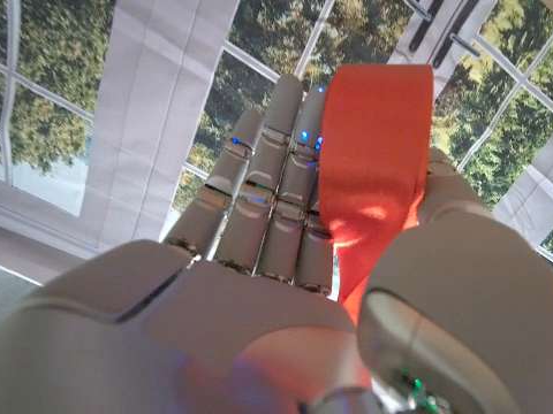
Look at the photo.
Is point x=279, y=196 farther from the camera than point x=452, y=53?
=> no
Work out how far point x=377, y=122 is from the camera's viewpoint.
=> 3.7 inches from the camera.
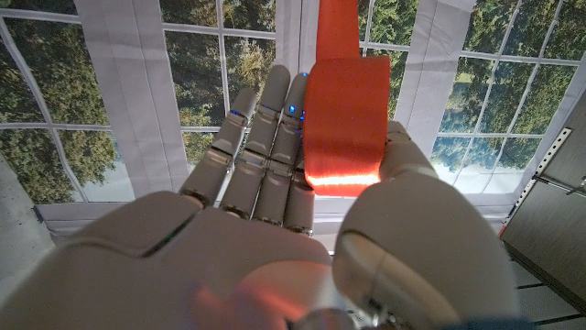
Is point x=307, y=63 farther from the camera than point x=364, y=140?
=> yes
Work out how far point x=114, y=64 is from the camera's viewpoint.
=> 17.2 inches from the camera.
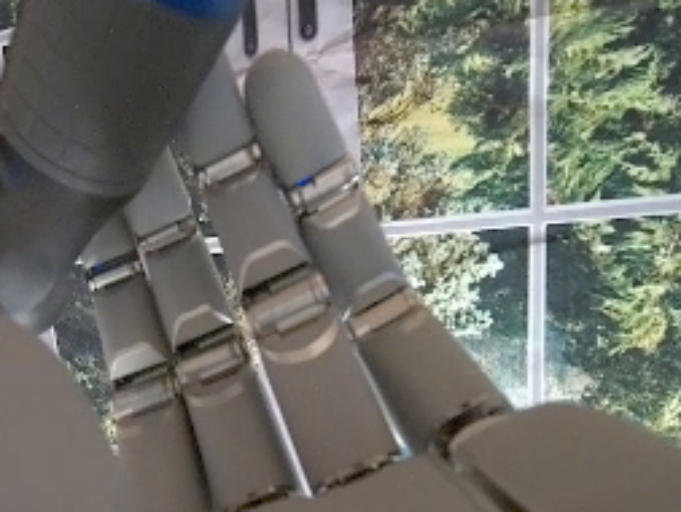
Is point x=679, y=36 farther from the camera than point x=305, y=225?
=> yes
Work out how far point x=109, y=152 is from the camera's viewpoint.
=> 3.9 inches from the camera.
